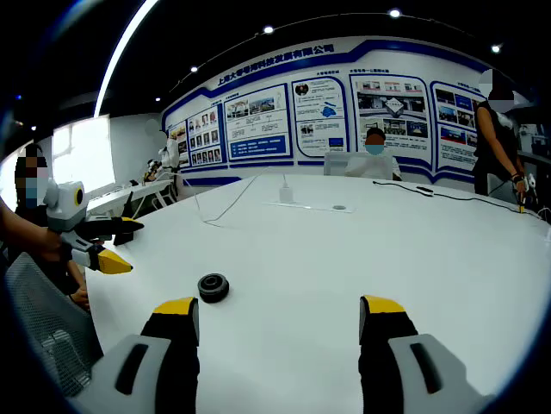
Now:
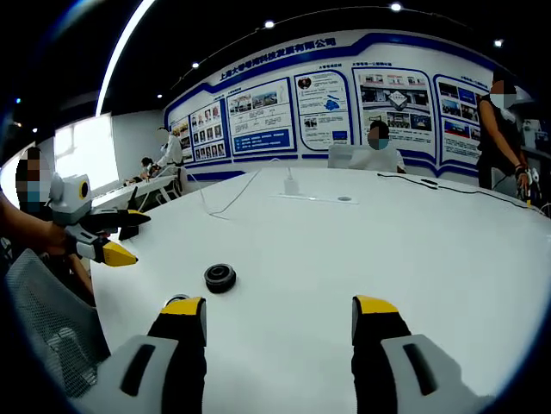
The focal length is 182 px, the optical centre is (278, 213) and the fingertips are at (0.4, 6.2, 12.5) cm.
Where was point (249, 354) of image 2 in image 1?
[245, 362]
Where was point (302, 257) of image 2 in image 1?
[297, 267]
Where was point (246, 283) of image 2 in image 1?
[241, 291]
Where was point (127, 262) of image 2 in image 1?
[122, 270]
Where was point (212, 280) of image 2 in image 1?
[205, 290]
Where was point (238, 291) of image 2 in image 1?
[233, 300]
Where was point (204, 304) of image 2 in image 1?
[196, 305]
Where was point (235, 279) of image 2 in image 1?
[228, 289]
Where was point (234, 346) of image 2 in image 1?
[230, 354]
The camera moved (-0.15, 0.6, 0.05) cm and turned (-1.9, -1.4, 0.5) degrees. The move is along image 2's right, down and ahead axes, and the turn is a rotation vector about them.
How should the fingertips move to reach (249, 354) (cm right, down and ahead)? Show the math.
Match in image 1: (245, 362)
Lens distortion: too large to triangulate
Depth by eye ≈ 13.1 cm
Right of the camera ≈ -2.8 cm
Down from the camera ≈ 13.0 cm
Offset = (right, down, depth) - fingertips = (-2.8, 13.0, 13.1) - (0.4, 6.2, 12.5) = (-3.2, 6.8, 0.6) cm
Between the fingers? no
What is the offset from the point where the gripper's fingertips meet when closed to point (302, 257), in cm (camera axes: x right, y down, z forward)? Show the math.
Match in image 1: (297, 267)
Lens distortion: small
Without the rotation = (297, 267) rotated by (1.9, 1.4, -0.5) degrees = (302, 260)
Disparity in y = 260 - 257 = 3 px, too small to triangulate
Depth by eye ≈ 27.4 cm
Right of the camera = (x - centre x) · depth / focal length = (302 - 278) · 27.4 / 182 = 3.6 cm
Down from the camera = (y - centre y) · depth / focal length = (257 - 213) · 27.4 / 182 = 6.6 cm
Offset = (right, down, depth) - fingertips = (3.6, 6.6, 27.4) - (0.4, 6.2, 12.5) = (3.2, 0.4, 14.9) cm
Between the fingers? no
